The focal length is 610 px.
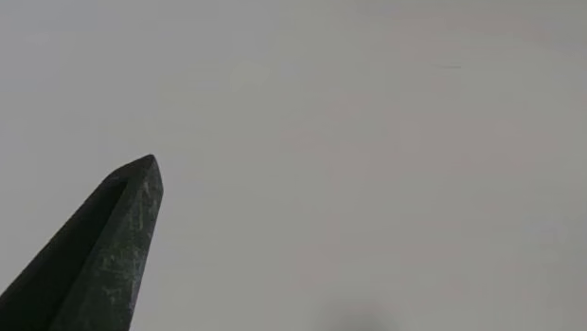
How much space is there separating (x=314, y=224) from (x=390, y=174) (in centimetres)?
4.3

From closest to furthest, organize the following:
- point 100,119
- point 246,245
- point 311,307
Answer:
point 311,307 → point 246,245 → point 100,119

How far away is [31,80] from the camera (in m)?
0.30

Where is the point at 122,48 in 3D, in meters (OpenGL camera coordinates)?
(-0.086, 0.059, -0.319)

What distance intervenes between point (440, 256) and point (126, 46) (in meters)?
0.19

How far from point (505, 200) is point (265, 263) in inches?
3.97

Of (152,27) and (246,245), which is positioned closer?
(246,245)

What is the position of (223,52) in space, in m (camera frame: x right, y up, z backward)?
(-0.035, 0.057, -0.318)

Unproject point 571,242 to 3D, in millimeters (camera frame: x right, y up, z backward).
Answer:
(107, -29, -226)

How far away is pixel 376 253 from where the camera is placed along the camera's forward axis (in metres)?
0.22

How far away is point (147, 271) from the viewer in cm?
21.5

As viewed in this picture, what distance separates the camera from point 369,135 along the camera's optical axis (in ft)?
0.89

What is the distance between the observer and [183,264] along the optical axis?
0.22 meters

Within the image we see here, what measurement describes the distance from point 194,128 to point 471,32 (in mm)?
168

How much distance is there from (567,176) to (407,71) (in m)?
0.10

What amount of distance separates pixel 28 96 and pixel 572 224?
243mm

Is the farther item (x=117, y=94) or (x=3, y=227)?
(x=117, y=94)

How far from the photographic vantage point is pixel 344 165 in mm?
256

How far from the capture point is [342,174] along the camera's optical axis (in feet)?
0.83

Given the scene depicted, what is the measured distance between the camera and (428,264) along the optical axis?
0.22 m

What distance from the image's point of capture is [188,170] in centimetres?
25.3

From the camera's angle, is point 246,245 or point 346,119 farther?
point 346,119

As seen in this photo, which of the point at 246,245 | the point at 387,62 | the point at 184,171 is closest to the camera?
the point at 246,245
